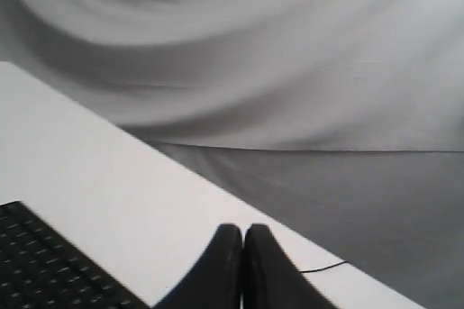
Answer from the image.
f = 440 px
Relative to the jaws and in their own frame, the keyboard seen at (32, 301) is 191 millimetres left, 202 millimetres down and 249 millimetres forward.
